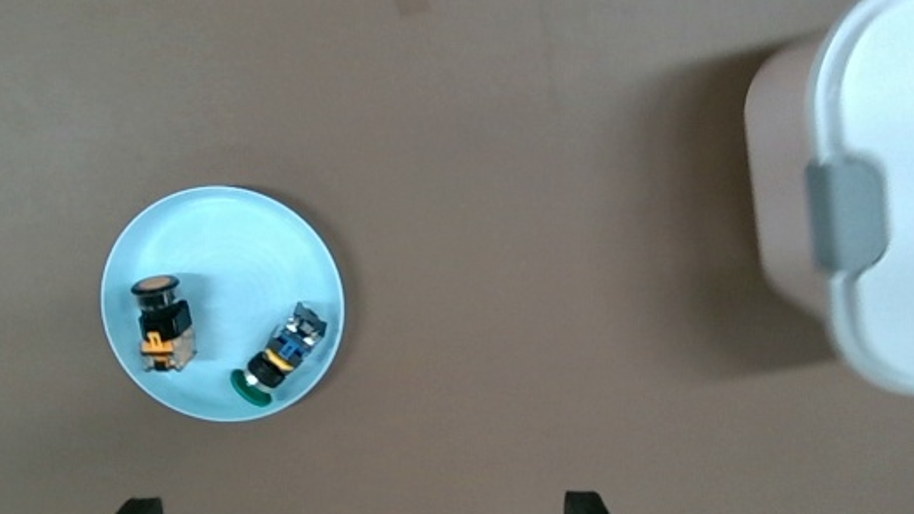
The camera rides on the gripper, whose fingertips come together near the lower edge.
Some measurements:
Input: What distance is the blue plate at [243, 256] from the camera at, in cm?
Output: 52.2 cm
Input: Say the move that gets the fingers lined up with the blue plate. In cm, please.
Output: 11.9 cm left, then 2.9 cm up
